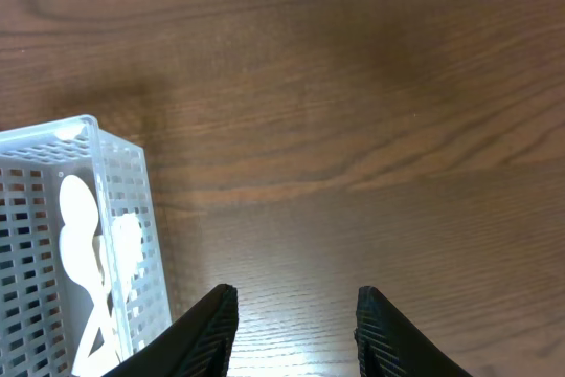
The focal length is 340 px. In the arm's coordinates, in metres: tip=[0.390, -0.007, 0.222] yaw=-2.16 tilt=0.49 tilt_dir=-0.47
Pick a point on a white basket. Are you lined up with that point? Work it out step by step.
White basket: at (27, 307)
Where the gripper would land: (311, 237)
Offset right in the picture ~ -0.251 m
Offset up in the picture ~ -0.060 m
Picture right, in the arm's axes = (cos(yaw), sin(yaw)) = (cos(-2.16), sin(-2.16)) = (-0.556, -0.831)
Picture up, in the arm's axes = (-sin(yaw), cos(yaw)) = (0.831, -0.556)
Move = offset right * picture right + offset up * picture up = -0.251 * (-0.556, -0.831) + (-0.060) * (0.831, -0.556) = (0.090, 0.242) m
New position = tip + move = (0.390, -0.007) + (0.090, 0.242) = (0.480, 0.235) m
Distance to move = sqrt(0.090**2 + 0.242**2) = 0.258 m
Lined up (within 0.02 m)? 0.258 >= 0.02, so no
